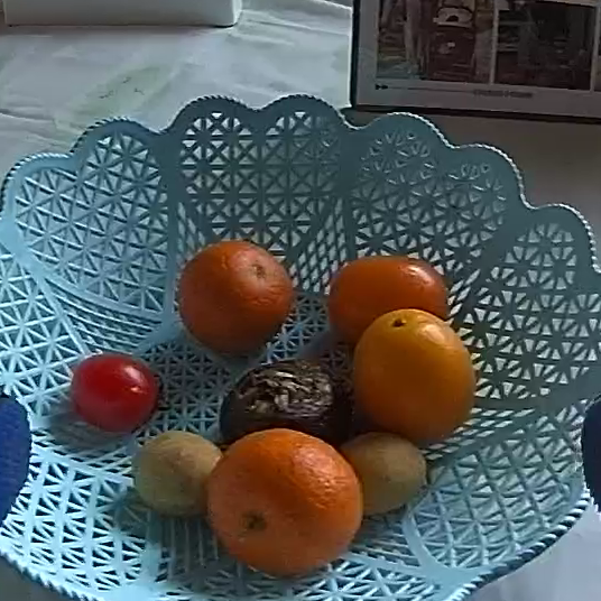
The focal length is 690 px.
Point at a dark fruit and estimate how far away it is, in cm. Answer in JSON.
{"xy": [279, 394], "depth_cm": 19.8}
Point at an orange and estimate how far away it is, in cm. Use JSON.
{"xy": [285, 500], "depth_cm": 15.4}
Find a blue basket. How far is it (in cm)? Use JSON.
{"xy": [92, 237], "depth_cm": 25.5}
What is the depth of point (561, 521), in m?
0.132
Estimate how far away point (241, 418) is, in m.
0.194
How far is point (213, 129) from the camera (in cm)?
28.1
